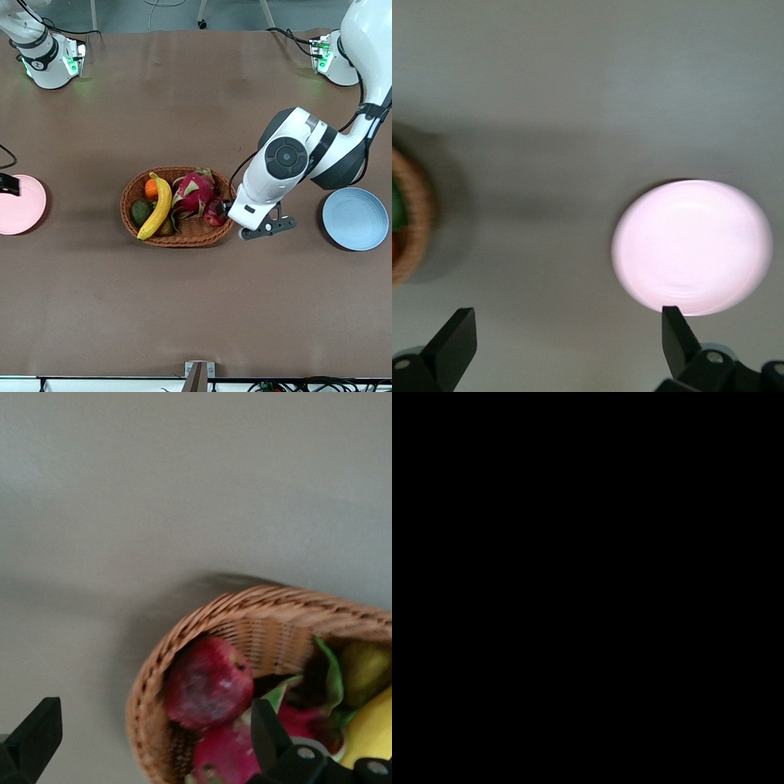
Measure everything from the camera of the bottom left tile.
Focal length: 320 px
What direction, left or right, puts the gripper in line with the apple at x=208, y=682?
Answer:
Right.
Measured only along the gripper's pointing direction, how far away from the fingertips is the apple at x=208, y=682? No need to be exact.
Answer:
0.09 metres.
